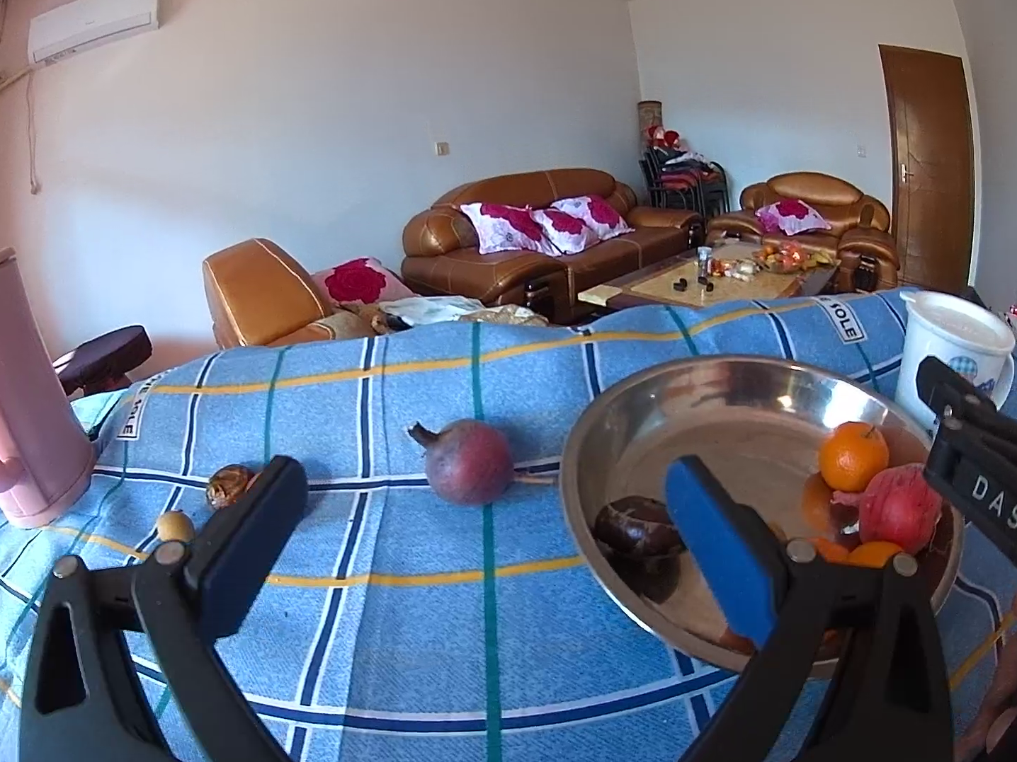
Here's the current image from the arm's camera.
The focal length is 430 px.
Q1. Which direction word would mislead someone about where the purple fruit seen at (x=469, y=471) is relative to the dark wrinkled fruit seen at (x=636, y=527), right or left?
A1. right

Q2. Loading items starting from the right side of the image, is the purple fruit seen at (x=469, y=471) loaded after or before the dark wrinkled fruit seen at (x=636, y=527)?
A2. after

